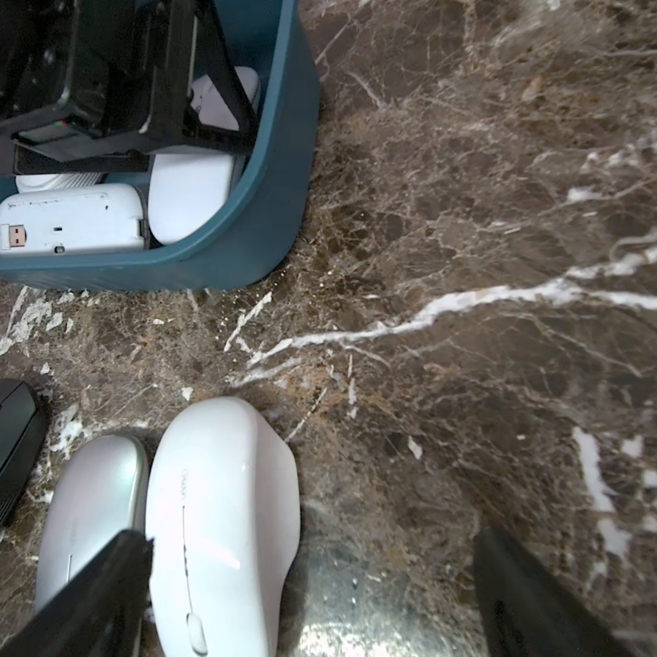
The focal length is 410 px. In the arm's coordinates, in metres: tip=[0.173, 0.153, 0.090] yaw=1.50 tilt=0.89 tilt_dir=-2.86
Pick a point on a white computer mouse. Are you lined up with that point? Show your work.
White computer mouse: pixel (221, 492)
Spot straight below the gripper: (388, 524)
Error right in the picture ≈ -0.060 m
Error up in the picture ≈ 0.011 m
Picture right, in the arm's axes = (cos(yaw), sin(yaw)) = (cos(1.50), sin(1.50)) = (0.071, 0.997)
Picture up, in the arm's axes = (-sin(yaw), cos(yaw)) = (-0.997, 0.071)
Move = error right × picture right + error up × picture up = -0.060 × (0.071, 0.997) + 0.011 × (-0.997, 0.071) = (-0.015, -0.059) m
New position = tip + move = (0.173, 0.153) + (-0.015, -0.059) = (0.158, 0.094) m
Distance to move = √((-0.015)² + (-0.059)²) = 0.061 m
Lined up (within 0.02 m)? 0.061 ≥ 0.02, so no
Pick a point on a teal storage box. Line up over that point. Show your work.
Teal storage box: pixel (242, 243)
Spot straight below the gripper: (388, 524)
Error right in the picture ≈ -0.047 m
Error up in the picture ≈ 0.105 m
Picture right, in the arm's axes = (cos(yaw), sin(yaw)) = (cos(1.50), sin(1.50)) = (0.071, 0.997)
Picture up, in the arm's axes = (-sin(yaw), cos(yaw)) = (-0.997, 0.071)
Move = error right × picture right + error up × picture up = -0.047 × (0.071, 0.997) + 0.105 × (-0.997, 0.071) = (-0.108, -0.039) m
New position = tip + move = (0.173, 0.153) + (-0.108, -0.039) = (0.065, 0.114) m
Distance to move = √((-0.108)² + (-0.039)²) = 0.115 m
Already lined up (within 0.02 m)? 0.115 ≥ 0.02, so no
